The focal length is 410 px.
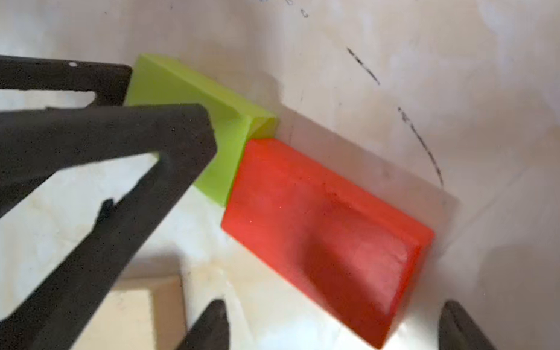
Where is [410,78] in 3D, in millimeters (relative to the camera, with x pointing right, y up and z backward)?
(37, 25, -108)

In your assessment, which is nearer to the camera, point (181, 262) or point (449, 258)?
point (449, 258)

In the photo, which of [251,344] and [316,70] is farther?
[251,344]

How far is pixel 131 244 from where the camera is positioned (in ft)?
0.352

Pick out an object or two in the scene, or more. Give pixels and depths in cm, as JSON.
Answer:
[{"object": "red block", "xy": [308, 224], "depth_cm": 11.5}]

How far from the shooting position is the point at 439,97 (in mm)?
105

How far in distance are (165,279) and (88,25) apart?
11.5cm

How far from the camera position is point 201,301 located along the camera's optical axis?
0.534ft

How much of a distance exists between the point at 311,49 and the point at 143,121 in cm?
5.5

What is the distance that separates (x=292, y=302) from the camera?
0.139 m

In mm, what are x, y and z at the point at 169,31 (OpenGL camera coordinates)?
(-44, 55, -162)

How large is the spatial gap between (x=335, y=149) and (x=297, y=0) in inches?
1.87

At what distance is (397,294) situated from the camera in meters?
0.103

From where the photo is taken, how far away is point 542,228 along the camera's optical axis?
9.4 cm

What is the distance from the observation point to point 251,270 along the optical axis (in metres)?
0.148

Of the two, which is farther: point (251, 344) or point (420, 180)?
point (251, 344)

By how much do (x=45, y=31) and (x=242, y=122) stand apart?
151mm

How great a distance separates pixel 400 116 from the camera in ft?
0.365
